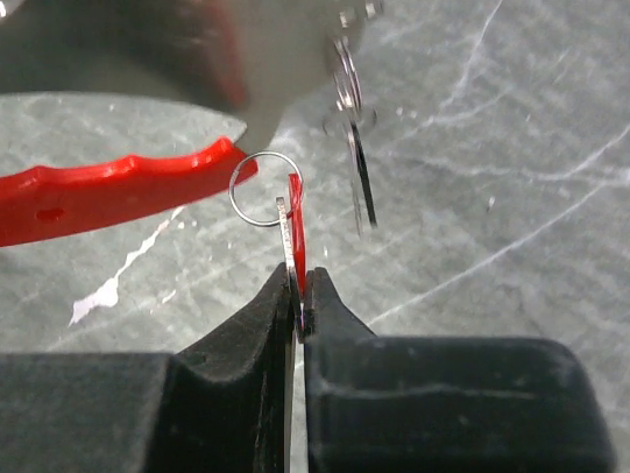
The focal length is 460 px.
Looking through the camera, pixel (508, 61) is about three hundred forty-nine millimetres away.
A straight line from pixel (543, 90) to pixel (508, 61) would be thirty-five millimetres long.
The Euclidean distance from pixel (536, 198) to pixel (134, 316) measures two hundred eighty-four millimetres.
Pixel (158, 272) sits three hundred one millimetres from the camera.
